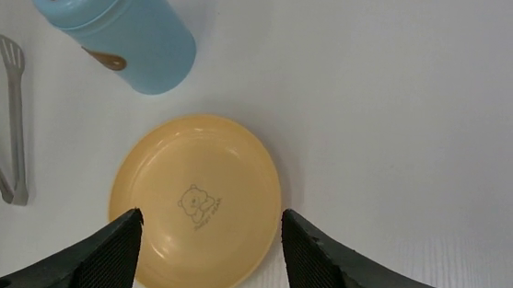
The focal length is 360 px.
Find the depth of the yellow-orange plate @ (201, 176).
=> 406mm
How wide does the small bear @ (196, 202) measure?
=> 33mm
